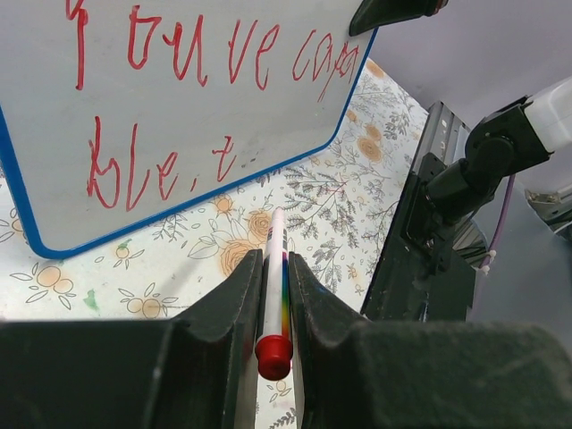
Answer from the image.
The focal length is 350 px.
> The point at (263, 97) closer than the point at (68, 227)? Return JSON.
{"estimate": false}
> quick q: the point at (290, 411) under 50 cm from the cam? Return JSON.
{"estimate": true}
> Distance from camera to the point at (553, 320) minus distance to the point at (225, 104): what is it in centimeters? Round it. Return JSON.
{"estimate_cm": 24}
> Is it more than 32 cm from the camera to the point at (261, 24)? Return JSON.
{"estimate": false}
> Measure the straight-line distance from the point at (261, 24) to the point at (263, 97). Use centimeters. Round it. Return JSON.
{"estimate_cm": 5}
> So how far away from us is the point at (30, 85) in this picture in centimeters? Round it. Return JSON.
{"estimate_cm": 14}
